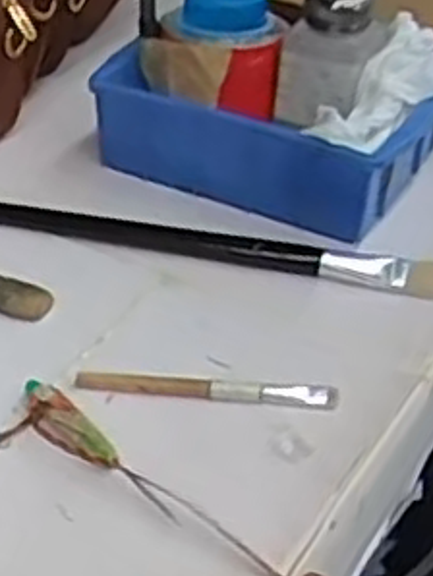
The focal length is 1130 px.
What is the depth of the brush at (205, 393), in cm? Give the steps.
Edges: (73, 380), (337, 399)
Real size across the line of sight ≈ 13.1 cm
Size in pixels = √((337 - 73)² + (399 - 380)²) = 265 px
Depth = focal length × real size / size in pixels = 1130 × 13.1 / 265 = 55.9 cm
